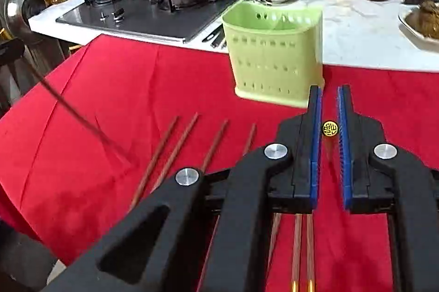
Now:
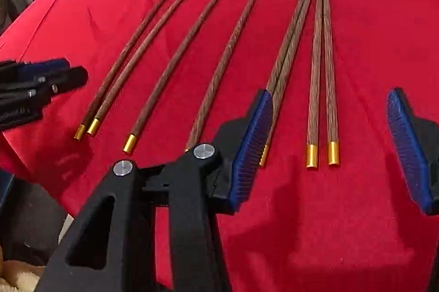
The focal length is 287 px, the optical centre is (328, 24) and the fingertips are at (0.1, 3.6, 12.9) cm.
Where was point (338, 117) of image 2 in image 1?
[315, 262]
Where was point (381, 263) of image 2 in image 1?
out of view
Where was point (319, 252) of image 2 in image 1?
out of view
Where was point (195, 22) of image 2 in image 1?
[199, 169]
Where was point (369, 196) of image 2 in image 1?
out of view
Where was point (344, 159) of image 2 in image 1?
[320, 290]
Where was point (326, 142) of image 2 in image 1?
[306, 281]
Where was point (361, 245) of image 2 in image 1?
out of view
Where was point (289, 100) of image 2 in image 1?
[278, 250]
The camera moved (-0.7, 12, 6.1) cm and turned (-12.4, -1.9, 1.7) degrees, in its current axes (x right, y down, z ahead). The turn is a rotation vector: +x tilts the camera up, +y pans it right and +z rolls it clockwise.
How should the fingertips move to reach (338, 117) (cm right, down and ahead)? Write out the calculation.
Same point in image 1: (315, 262)
Lens distortion: too large to triangulate
Depth by eye ≈ 19.1 cm
Right of the camera ≈ 0.7 cm
Down from the camera ≈ 6.4 cm
From the fingertips = (right, down, depth) - fingertips = (0.7, 6.4, 19.1) - (0.1, 3.6, 12.9) = (0.6, 2.8, 6.2) cm
Would the fingertips close on that exact spot? no
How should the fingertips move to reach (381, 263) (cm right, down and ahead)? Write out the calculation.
Same point in image 1: out of view, so can't triangulate
Depth by eye ≈ 11.0 cm
Right of the camera ≈ 2.8 cm
Down from the camera ≈ 12.6 cm
From the fingertips = (right, down, depth) - fingertips = (2.8, 12.6, 11.0) - (0.1, 3.6, 12.9) = (2.7, 9.0, -1.9) cm
Would the fingertips close on that exact spot? no
